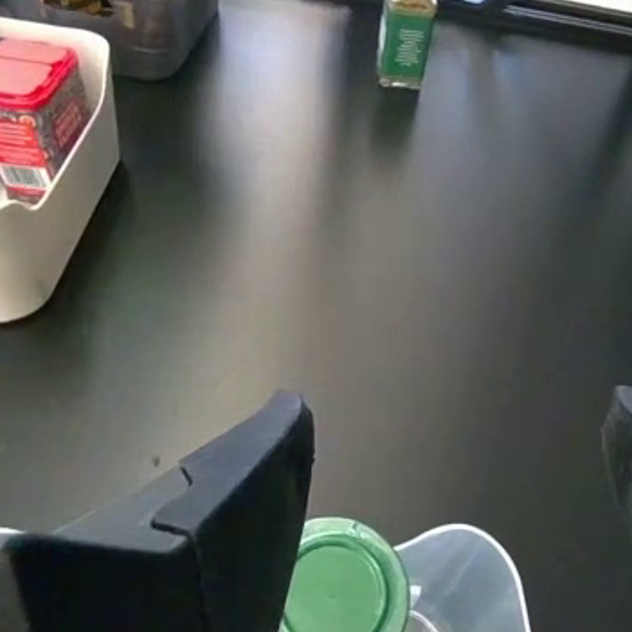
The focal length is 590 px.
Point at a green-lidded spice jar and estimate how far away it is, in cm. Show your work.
Position in the image: (411, 36)
Edges: (381, 33), (431, 41)
Apparent size = √((431 - 381)² + (41 - 33)²) = 51 px
Physical size ≈ 4.5 cm
Distance from the camera = focal length · physical size / apparent size = 590 · 4.5 / 51 = 52.1 cm
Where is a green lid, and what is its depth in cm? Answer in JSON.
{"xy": [348, 602], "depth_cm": 16.0}
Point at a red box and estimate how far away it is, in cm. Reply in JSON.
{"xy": [20, 90], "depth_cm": 32.3}
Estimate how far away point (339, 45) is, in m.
0.585
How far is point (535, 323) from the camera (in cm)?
39.2
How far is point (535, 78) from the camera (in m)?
0.607
